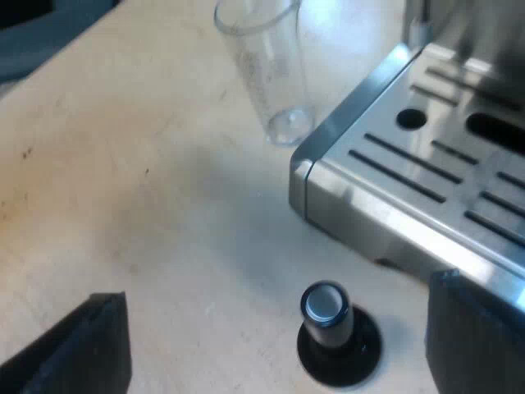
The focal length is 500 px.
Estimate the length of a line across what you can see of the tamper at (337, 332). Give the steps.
Physical span ≈ 4.8 cm
Edges: (303, 365), (362, 310)
Apparent span = √((362 - 303)² + (365 - 310)²) = 81 px
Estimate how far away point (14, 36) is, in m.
1.129
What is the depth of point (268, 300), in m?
0.333
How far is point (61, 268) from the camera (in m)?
0.390
